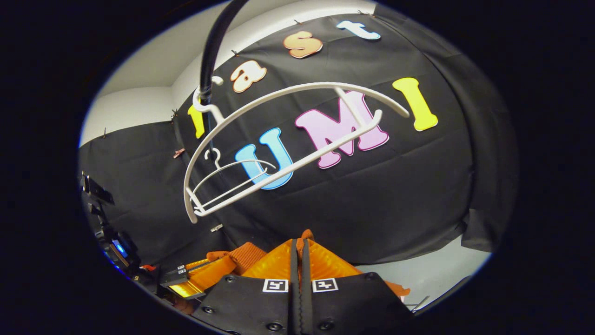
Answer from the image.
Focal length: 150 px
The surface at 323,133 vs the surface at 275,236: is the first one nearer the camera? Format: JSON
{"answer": true}
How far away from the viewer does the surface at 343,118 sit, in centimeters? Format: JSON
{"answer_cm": 58.1}
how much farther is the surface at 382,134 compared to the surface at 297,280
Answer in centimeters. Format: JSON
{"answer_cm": 47.8}
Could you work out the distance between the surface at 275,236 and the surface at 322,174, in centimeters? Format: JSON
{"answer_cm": 56.2}
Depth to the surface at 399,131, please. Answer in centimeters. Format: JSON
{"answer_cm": 53.2}
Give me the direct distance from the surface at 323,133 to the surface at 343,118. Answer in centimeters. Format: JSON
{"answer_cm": 11.5}
